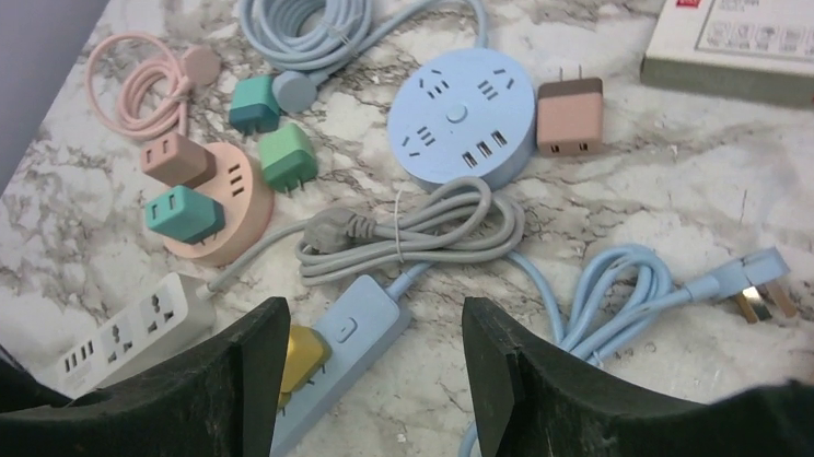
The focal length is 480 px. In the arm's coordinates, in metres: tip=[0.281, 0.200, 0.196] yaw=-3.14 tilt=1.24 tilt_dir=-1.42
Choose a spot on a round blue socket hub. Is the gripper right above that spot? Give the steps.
Round blue socket hub: pixel (464, 105)
Spot straight below the gripper: (497, 361)
Gap right in the picture ≈ -0.003 m
Gap up in the picture ≈ 0.175 m
Picture right, in the arm's axes = (cos(yaw), sin(yaw)) = (cos(-3.14), sin(-3.14)) = (-1.000, -0.002)
Picture up, in the arm's axes = (-sin(yaw), cos(yaw)) = (0.002, -1.000)
Move = gap right × picture right + gap up × picture up = -0.003 × (-1.000, -0.002) + 0.175 × (0.002, -1.000) = (0.003, -0.175) m
Target = tip + move = (0.281, 0.200) + (0.003, -0.175) = (0.284, 0.025) m
Length of the move = √(0.003² + (-0.175)²) = 0.175 m
Lined up (within 0.02 m)? 0.175 ≥ 0.02, so no
